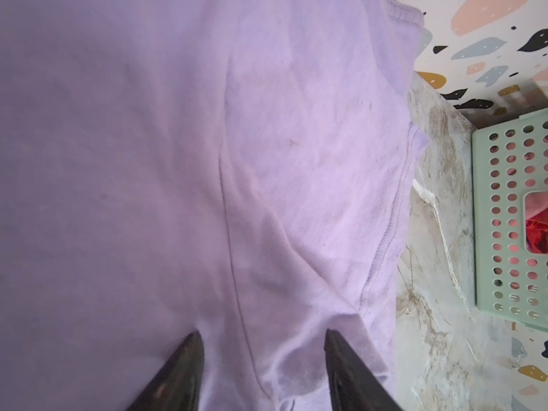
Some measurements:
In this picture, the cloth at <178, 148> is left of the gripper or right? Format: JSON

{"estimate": "left"}

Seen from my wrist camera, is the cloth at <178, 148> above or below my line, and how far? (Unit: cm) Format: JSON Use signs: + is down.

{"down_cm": -6.8}

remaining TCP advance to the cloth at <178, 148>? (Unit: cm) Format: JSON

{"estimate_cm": 3.2}

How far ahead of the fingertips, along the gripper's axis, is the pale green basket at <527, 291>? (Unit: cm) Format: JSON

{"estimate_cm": 14.7}

